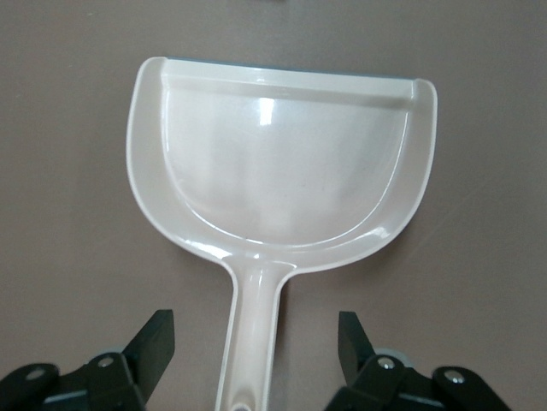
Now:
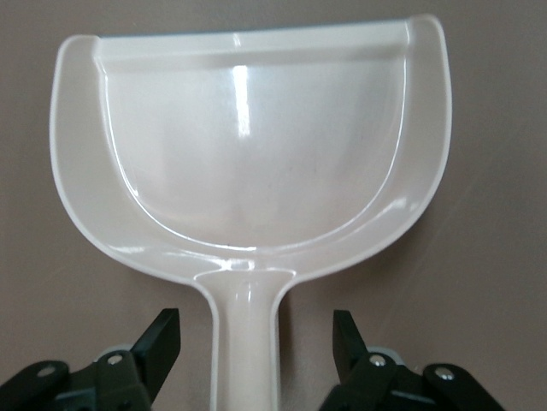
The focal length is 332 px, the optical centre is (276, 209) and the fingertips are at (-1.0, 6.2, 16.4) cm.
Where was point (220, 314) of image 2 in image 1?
[239, 288]
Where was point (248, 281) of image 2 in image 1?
[261, 267]
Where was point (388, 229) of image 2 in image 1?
[368, 245]
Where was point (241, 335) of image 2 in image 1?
[251, 304]
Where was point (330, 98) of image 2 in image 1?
[343, 133]
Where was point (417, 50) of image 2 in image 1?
[417, 105]
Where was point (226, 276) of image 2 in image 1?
[245, 261]
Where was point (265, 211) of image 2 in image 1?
[279, 215]
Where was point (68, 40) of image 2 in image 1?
[147, 60]
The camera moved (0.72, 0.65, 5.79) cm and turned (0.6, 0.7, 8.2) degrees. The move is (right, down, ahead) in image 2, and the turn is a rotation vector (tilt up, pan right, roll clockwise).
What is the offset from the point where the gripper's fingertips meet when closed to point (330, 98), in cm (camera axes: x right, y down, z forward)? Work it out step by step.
In image 1: (343, 133)
Lens distortion: small
With the camera's turn undone = (343, 133) rotated by (-0.6, -0.7, -8.2) degrees = (327, 128)
Shift in y = 128 − 98 = 30 px
Pixels from centre = 128 − 209 = -81 px
Depth = (focal length × move down − pixels from centre × move ahead) ÷ shift = (332 × 0.65 − (-81) × 5.79) ÷ 30 = (215.8 − (-468.99)) ÷ 30 = 684.79 ÷ 30 = 22.8 cm
Right of the camera = (x − centre x) × depth ÷ focal length = (330 − 276) × 22.8 ÷ 332 = 3.7 cm
Down from the camera = (y − centre y) × depth ÷ focal length = (98 − 209) × 22.8 ÷ 332 = -7.6 cm
Offset = (right, down, depth) − fingertips = (3.7, -7.6, 22.8) − (-1.0, 6.2, 16.4) = (4.7, -13.8, 6.4) cm
Between the fingers? no
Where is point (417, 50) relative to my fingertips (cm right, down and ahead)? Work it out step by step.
In image 1: (417, 105)
Lens distortion: small
With the camera's turn undone = (417, 105) rotated by (-0.6, -0.7, -8.2) degrees = (396, 91)
Shift in y = 91 − 50 = 41 px
Pixels from centre = 91 − 209 = -118 px
Depth = (focal length × move down − pixels from centre × move ahead) ÷ shift = (332 × 0.65 − (-118) × 5.79) ÷ 41 = (215.8 − (-683.22)) ÷ 41 = 899.02 ÷ 41 = 21.9 cm
Right of the camera = (x − centre x) × depth ÷ focal length = (417 − 276) × 21.9 ÷ 332 = 9.3 cm
Down from the camera = (y − centre y) × depth ÷ focal length = (50 − 209) × 21.9 ÷ 332 = -10.5 cm
Offset = (right, down, depth) − fingertips = (9.3, -10.5, 21.9) − (-1.0, 6.2, 16.4) = (10.3, -16.7, 5.5) cm
Between the fingers? no
